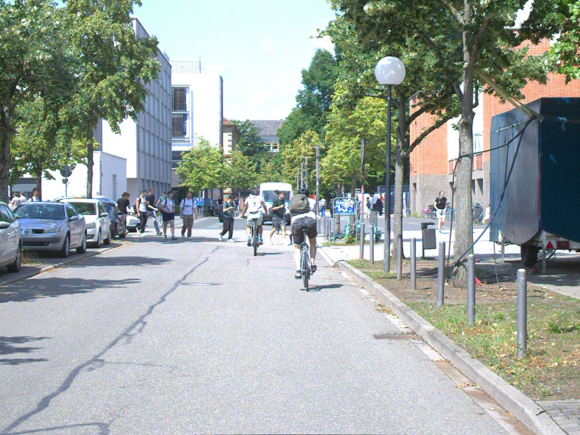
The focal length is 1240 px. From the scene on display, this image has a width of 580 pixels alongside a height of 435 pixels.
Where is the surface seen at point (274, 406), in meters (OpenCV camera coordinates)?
(-0.11, 1.36, 9.03)

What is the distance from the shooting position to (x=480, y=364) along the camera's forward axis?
10854 millimetres

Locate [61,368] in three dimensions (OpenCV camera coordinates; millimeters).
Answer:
(-2056, 1347, 11156)

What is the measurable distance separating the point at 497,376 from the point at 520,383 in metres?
0.40

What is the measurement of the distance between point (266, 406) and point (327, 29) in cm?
1937

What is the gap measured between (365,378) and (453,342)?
6.89 feet

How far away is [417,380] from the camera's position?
1046cm

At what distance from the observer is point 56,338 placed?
531 inches

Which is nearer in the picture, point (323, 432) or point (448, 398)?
point (323, 432)

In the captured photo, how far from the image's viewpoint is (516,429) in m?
8.30

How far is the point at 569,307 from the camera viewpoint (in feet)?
48.9

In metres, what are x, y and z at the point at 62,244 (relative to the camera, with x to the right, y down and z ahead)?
(-5.54, 0.65, 30.24)

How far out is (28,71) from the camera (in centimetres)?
2762

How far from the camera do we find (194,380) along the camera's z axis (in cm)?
1031

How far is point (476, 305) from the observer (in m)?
16.0

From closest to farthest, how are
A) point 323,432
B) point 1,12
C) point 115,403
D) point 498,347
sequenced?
point 323,432, point 115,403, point 498,347, point 1,12

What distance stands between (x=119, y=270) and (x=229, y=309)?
364 inches

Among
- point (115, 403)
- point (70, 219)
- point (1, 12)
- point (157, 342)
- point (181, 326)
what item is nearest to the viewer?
point (115, 403)

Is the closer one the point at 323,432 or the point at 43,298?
the point at 323,432

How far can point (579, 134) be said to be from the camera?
2115 centimetres

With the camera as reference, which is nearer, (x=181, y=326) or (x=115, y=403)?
(x=115, y=403)

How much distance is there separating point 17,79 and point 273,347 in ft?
51.1

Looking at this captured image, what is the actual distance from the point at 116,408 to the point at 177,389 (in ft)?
3.35
